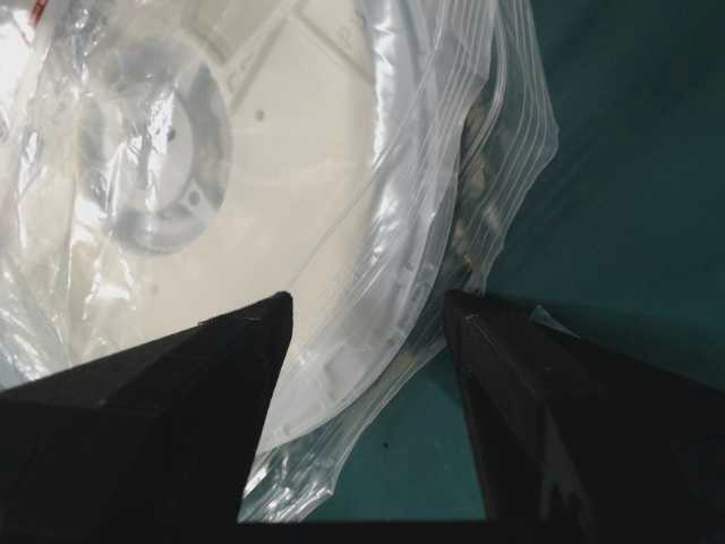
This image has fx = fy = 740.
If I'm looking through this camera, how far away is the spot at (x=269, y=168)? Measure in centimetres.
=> 18.1 cm
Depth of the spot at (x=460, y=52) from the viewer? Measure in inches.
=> 6.1 in
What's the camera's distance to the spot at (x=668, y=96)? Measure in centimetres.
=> 14.4 cm
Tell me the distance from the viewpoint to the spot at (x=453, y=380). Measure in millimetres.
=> 172 mm
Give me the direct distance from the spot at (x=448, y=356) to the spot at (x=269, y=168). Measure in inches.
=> 2.5 in
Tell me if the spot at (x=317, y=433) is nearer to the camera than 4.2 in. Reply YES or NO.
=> NO
